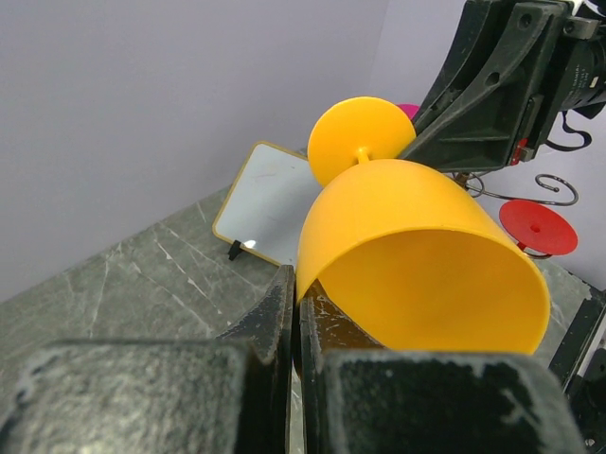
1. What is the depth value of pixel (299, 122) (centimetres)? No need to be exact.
89 centimetres
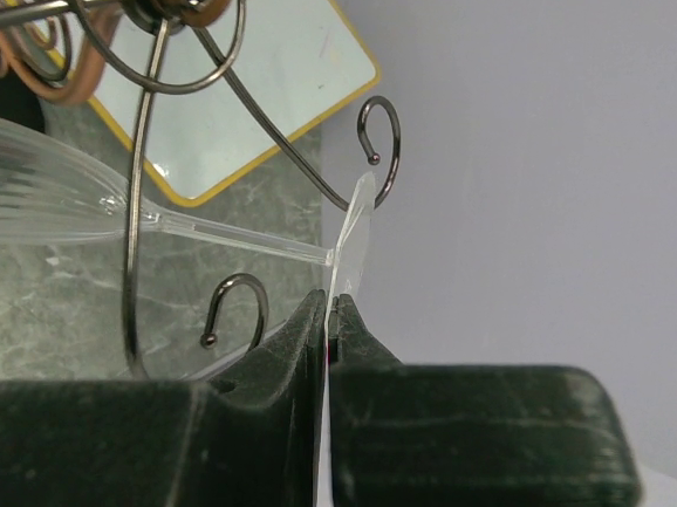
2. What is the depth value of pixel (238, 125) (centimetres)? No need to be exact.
41 centimetres
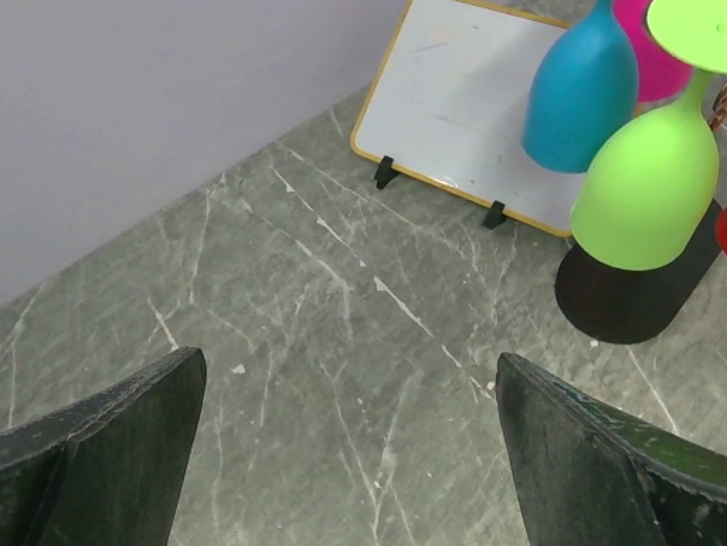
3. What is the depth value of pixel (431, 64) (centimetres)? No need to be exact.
67 centimetres
